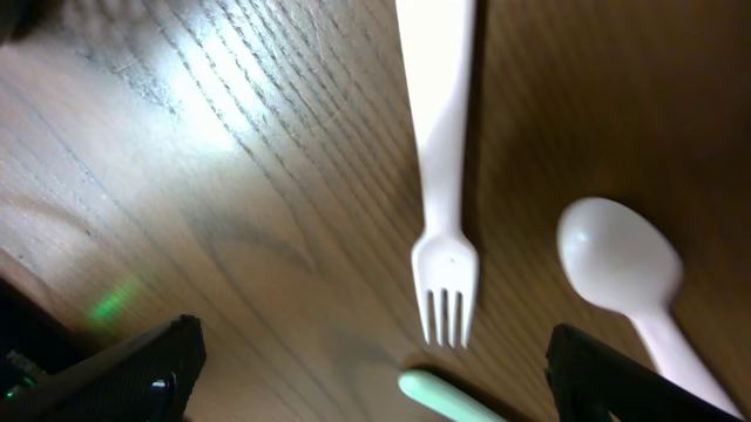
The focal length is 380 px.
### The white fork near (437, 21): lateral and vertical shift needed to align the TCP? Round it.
Right: 2 centimeters; up: 8 centimeters

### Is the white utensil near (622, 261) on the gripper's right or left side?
Right

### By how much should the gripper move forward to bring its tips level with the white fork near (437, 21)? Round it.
5 centimeters

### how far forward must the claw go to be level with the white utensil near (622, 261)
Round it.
4 centimeters

